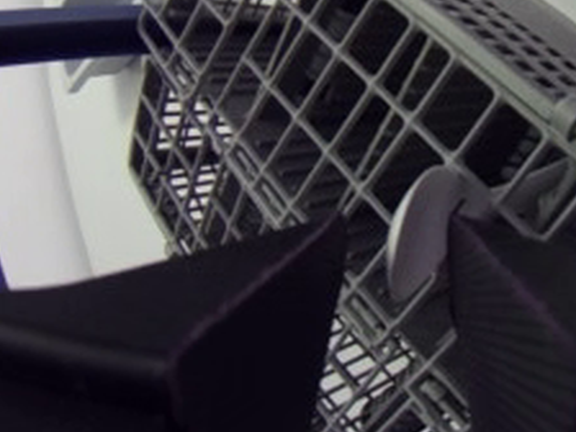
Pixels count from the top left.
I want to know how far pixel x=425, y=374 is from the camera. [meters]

Roughly 0.148m.

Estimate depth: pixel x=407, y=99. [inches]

Looks like 5.5in.

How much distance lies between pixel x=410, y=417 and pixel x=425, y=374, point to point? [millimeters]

~21mm

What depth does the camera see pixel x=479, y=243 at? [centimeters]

I'd say 8.6cm.

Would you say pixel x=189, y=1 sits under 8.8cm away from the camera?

No.

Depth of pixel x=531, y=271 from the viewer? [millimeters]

72mm, roughly.

